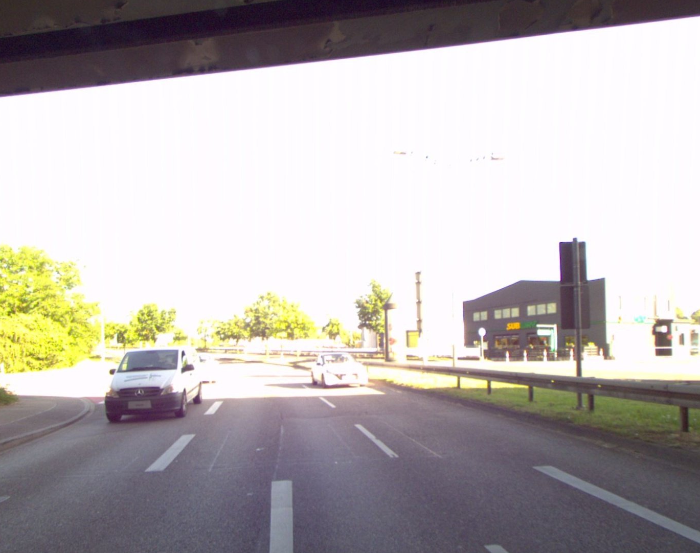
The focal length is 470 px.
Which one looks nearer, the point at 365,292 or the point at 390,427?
the point at 390,427

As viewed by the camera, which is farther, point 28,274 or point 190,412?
point 28,274

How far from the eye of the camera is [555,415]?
940cm

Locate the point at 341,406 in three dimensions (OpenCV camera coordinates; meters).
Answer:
(-0.28, 3.78, 13.17)

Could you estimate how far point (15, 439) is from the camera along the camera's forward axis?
27.5 ft

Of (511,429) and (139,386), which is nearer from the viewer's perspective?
(511,429)

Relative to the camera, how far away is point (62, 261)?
182 ft

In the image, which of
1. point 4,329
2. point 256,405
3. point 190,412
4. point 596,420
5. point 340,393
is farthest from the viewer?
point 4,329

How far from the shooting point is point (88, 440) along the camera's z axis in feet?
29.2

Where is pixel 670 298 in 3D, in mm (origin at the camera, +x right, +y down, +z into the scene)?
(30608, 2494, 48219)

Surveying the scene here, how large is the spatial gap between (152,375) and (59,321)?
46.4 metres

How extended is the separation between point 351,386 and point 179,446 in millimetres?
12197

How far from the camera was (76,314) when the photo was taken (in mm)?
49264

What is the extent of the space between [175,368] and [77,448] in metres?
4.17

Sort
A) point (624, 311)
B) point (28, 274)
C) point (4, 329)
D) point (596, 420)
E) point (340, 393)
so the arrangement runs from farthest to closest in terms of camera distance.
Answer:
1. point (28, 274)
2. point (624, 311)
3. point (4, 329)
4. point (340, 393)
5. point (596, 420)

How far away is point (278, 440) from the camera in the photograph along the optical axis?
27.3 feet

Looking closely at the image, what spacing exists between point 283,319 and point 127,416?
40.9 m

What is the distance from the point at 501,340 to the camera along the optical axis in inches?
2400

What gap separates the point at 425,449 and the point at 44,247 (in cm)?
5987

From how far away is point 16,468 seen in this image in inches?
261

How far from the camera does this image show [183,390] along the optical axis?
1129 cm

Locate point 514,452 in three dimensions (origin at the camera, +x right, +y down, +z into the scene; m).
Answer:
(2.52, 2.72, 7.10)

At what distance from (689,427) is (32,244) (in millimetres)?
67684
